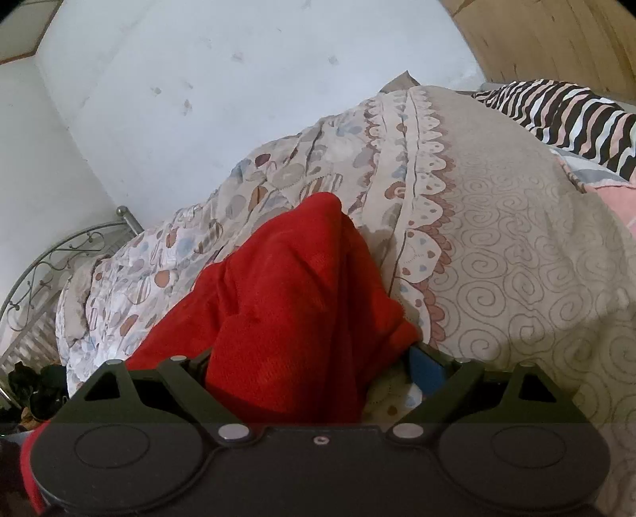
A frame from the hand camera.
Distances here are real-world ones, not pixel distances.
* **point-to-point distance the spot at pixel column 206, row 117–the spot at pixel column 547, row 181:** 1624 mm
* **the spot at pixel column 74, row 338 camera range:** 796 mm
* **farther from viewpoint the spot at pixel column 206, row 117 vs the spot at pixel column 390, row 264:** the spot at pixel column 206, row 117
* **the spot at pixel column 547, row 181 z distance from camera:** 180 mm
